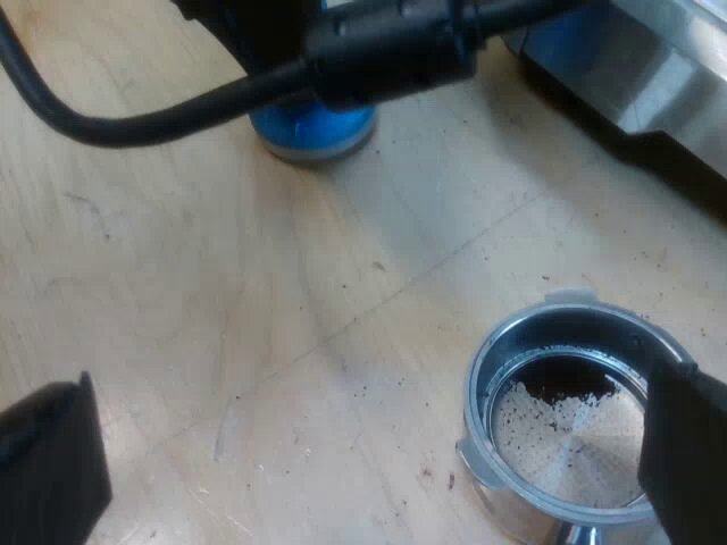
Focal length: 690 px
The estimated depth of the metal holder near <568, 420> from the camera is 20.6 centimeters.
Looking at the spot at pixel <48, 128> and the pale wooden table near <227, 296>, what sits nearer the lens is the pale wooden table near <227, 296>.
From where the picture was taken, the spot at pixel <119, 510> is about 20.4 centimeters away.
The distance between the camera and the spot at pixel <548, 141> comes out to 26.3 centimeters.
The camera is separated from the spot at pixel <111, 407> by 22.2 centimeters.
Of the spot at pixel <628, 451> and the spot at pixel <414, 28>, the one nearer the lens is the spot at pixel <414, 28>.
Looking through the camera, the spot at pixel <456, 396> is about 21.4 centimeters away.
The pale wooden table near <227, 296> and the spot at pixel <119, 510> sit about 7.5 centimeters from each other.
